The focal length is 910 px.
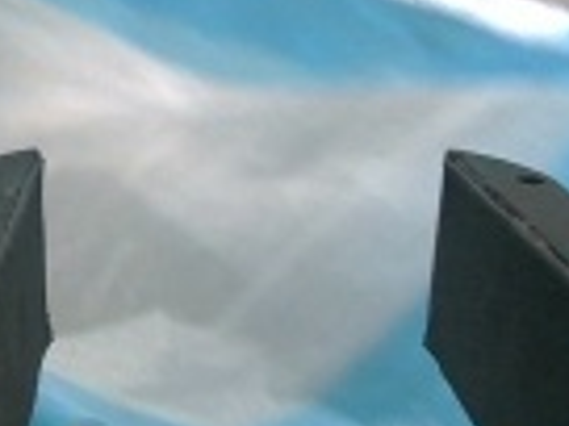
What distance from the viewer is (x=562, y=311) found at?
80 mm

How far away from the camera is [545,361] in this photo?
8.3cm

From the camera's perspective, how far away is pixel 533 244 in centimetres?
8.5

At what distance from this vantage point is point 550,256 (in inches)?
3.25

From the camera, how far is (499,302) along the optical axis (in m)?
0.091

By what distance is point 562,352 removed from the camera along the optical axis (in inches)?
3.16
